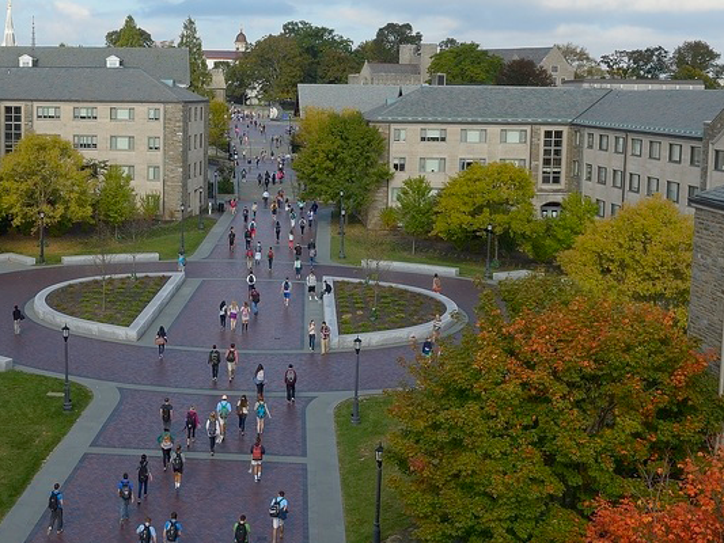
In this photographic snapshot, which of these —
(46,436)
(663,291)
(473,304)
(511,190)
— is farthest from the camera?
(511,190)

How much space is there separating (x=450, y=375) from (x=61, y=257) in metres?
47.9

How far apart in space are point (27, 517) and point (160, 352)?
1627cm

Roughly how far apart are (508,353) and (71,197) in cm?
5241

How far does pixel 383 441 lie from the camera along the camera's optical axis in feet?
122

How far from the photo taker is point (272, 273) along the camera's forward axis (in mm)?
66412

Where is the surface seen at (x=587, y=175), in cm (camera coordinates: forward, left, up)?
(8202, -1466, 629)

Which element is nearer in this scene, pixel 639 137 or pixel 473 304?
pixel 473 304

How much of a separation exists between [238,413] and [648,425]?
1562cm

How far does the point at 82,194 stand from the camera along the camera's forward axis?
7408cm

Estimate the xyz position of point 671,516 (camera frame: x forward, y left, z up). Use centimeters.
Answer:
(1977, -481, -385)

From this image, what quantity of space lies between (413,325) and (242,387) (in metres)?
11.7

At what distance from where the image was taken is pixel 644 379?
82.7 feet

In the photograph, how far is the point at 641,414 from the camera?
25239mm

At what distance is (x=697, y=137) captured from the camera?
2585 inches

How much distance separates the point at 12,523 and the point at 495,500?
12.9 metres

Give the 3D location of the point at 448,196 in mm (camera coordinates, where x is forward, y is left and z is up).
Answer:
(71904, -5001, 4403)

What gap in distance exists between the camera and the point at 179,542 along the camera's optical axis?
29.1 metres

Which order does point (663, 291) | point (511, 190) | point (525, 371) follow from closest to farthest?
point (525, 371), point (663, 291), point (511, 190)

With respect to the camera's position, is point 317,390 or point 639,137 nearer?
point 317,390

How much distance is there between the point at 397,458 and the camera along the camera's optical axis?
90.7ft

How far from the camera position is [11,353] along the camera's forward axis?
46.3m

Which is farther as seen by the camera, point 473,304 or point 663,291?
point 473,304
